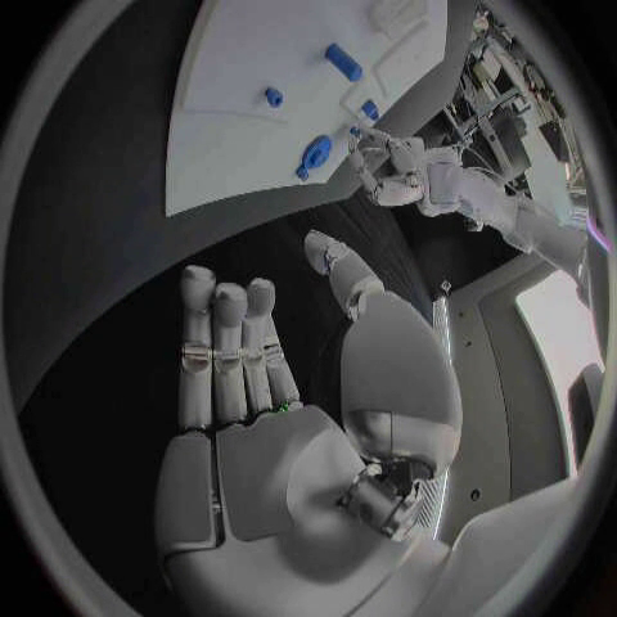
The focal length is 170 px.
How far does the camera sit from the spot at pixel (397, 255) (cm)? 216.7 centimetres, roughly.
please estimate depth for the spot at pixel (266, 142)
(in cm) Estimated at 18.3 centimetres.
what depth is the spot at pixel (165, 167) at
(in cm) 11.5 centimetres.
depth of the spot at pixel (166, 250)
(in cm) That's 20.7 centimetres.
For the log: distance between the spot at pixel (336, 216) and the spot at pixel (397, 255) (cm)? Best guess: 131.6 centimetres.
